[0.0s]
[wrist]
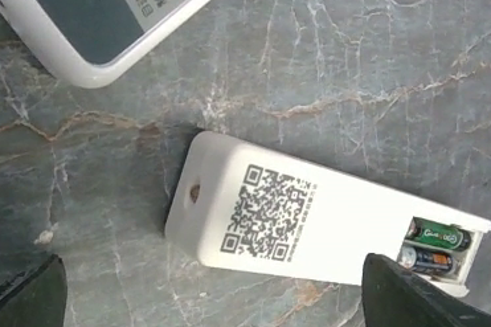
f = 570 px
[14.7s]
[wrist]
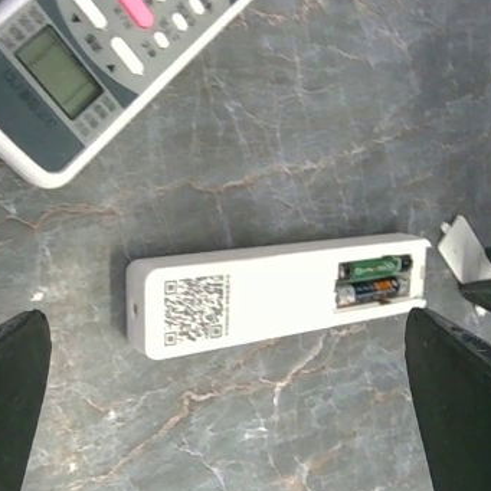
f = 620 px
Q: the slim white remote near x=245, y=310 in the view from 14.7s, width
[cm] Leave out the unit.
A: 3.8
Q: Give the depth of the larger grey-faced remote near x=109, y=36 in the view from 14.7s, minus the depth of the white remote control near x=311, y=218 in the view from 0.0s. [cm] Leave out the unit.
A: 3.2
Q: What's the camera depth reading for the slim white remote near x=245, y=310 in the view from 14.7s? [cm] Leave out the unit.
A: 24.8
